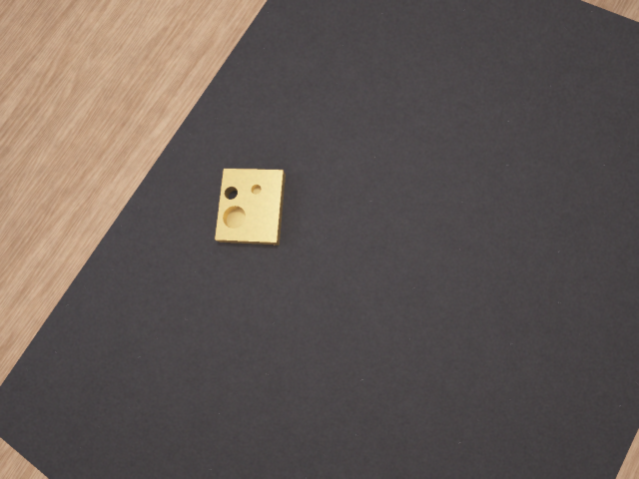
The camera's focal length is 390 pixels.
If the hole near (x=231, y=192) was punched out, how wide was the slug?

0.022 m

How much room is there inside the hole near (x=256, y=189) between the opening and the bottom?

0.013 m

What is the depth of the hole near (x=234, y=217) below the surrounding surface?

0.017 m

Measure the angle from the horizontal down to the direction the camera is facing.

77 deg

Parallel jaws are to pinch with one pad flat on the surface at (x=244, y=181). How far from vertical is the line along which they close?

0 deg

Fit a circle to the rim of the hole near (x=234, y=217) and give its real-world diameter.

0.036 m

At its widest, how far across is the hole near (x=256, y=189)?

0.016 m

